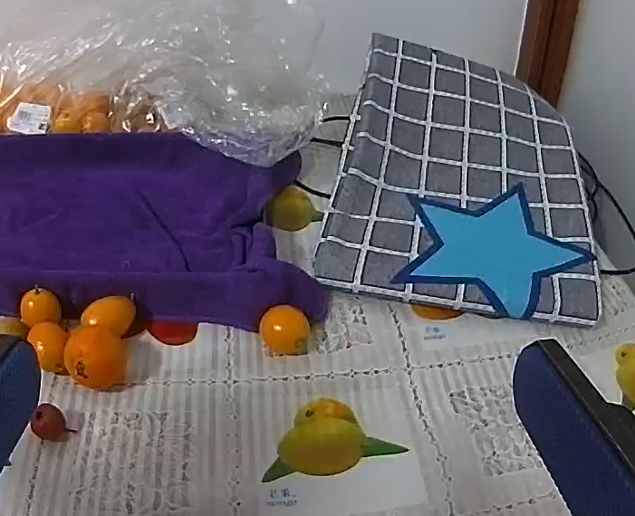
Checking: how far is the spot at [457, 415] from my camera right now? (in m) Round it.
Estimated at 0.36 m.
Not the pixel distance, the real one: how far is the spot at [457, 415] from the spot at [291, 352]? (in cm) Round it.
Around 12 cm.
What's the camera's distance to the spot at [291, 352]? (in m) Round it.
The spot at [291, 352] sits about 0.38 m away.
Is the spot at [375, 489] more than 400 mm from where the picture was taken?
No.
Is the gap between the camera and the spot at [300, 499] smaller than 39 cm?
Yes.
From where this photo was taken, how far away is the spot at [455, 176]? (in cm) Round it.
That's 51 cm.
